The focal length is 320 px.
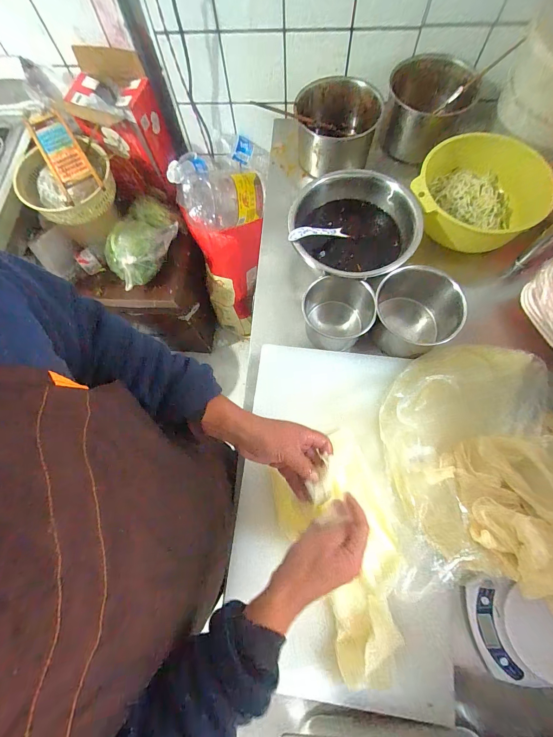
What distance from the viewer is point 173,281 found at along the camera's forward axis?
1.06 m

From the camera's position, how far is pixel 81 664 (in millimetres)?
175

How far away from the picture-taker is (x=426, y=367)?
0.61 metres

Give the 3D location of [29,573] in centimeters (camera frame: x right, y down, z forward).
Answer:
(-12.2, 10.2, 15.9)

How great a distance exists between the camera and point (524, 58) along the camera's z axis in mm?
658

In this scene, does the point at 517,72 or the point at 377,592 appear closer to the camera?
the point at 377,592

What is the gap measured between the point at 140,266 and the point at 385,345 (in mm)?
792

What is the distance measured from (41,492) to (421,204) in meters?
0.76

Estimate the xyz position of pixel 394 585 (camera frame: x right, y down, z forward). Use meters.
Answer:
(0.182, 0.335, 0.494)

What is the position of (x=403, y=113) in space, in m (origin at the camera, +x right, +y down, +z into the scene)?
(0.295, -0.592, 0.743)

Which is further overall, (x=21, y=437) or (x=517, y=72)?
(x=517, y=72)

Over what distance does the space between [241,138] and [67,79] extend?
1.797 feet

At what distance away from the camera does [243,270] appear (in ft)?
3.91

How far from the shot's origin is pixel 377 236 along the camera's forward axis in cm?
69.2

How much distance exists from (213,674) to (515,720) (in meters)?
0.50

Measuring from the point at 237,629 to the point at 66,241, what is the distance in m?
1.29

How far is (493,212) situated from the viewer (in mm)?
702

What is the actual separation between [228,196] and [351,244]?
0.66 m

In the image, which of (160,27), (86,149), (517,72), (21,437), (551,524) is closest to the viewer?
(21,437)

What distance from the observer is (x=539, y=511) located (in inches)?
17.84

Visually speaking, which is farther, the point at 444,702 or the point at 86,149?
the point at 86,149

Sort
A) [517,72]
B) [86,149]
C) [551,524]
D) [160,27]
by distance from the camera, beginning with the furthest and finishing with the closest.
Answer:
[86,149]
[160,27]
[517,72]
[551,524]

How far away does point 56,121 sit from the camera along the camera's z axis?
96.5 cm
